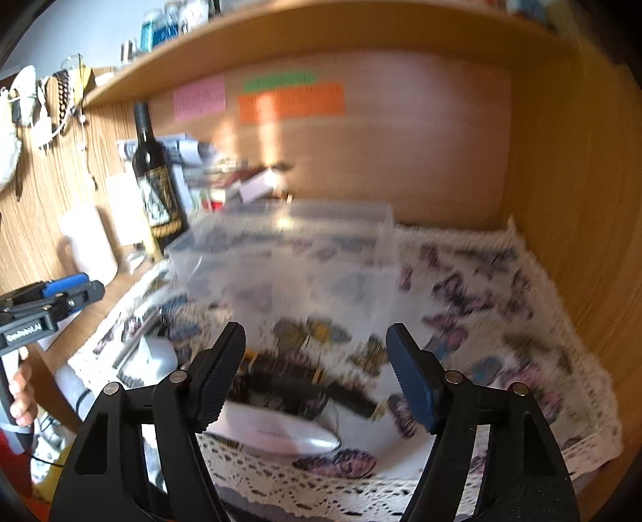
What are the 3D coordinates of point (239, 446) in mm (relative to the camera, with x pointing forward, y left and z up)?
(144, 57, -135)

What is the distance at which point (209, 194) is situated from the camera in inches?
15.72

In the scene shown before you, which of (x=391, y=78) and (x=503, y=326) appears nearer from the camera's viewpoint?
(x=503, y=326)

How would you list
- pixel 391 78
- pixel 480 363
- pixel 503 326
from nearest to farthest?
pixel 480 363 < pixel 503 326 < pixel 391 78

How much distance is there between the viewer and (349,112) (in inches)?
14.55

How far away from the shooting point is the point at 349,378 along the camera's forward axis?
19.7cm

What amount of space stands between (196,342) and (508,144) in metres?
0.571

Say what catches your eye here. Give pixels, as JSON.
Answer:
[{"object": "shelf", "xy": [321, 44]}]

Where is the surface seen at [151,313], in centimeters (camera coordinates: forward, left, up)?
(26.2, 20.9, -6.0)

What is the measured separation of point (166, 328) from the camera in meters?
0.249

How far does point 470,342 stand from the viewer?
209 millimetres

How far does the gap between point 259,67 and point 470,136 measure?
1.325 ft

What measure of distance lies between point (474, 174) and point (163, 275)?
56.5cm

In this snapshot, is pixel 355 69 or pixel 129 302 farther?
pixel 355 69

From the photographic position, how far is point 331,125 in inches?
15.37

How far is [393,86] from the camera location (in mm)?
324

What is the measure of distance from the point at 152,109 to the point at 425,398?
703 millimetres

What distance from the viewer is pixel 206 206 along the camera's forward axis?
1.352 ft
